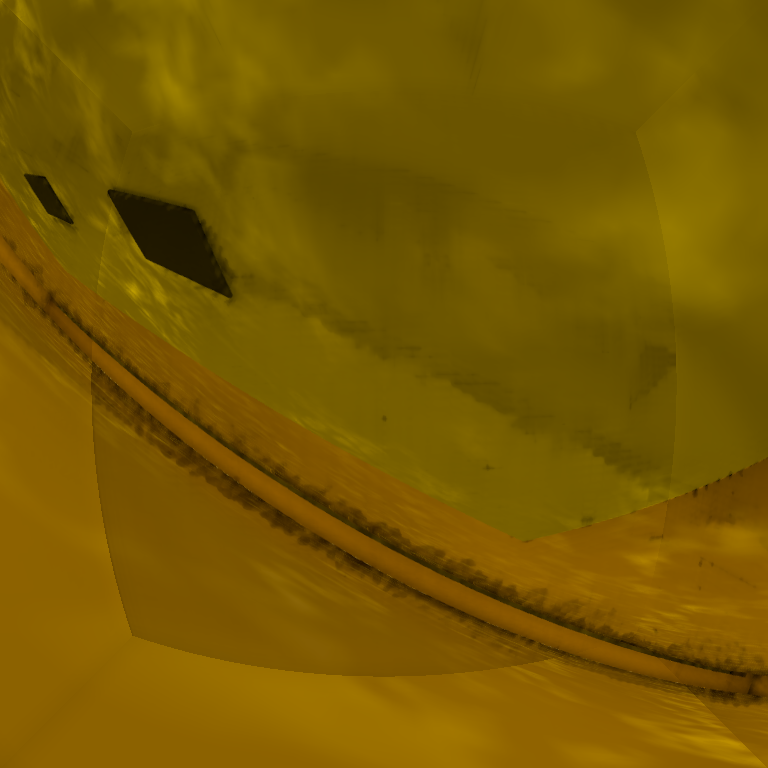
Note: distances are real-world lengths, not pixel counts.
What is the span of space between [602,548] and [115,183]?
0.313 metres

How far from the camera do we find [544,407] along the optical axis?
3.32 inches

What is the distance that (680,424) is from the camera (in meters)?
0.061

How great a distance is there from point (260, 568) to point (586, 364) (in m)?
0.121

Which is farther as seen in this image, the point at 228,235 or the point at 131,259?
the point at 131,259

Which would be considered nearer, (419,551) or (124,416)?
(124,416)

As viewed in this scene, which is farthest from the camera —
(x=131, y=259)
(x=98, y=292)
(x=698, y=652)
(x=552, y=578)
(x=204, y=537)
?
(x=698, y=652)

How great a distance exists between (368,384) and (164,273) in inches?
4.28

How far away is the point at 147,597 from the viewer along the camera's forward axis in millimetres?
42

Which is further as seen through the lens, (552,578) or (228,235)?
(552,578)

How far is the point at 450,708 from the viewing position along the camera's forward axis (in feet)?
0.203

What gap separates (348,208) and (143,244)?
4.46 inches

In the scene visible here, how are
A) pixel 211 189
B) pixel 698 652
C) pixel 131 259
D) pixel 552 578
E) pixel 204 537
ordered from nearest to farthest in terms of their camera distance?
pixel 211 189
pixel 204 537
pixel 131 259
pixel 552 578
pixel 698 652

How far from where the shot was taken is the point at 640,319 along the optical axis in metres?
0.050

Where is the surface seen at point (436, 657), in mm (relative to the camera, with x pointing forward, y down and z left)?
(117, 107, -21)

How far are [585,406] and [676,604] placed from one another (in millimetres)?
335

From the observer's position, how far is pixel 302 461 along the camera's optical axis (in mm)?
506

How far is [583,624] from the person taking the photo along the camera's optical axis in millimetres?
750

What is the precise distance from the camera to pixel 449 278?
0.221 feet

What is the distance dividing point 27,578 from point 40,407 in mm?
93

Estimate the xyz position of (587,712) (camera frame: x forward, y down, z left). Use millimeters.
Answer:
(92, 132, -82)

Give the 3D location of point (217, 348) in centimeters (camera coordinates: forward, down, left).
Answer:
(19.5, -2.0, 9.4)

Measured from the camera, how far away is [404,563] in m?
0.953
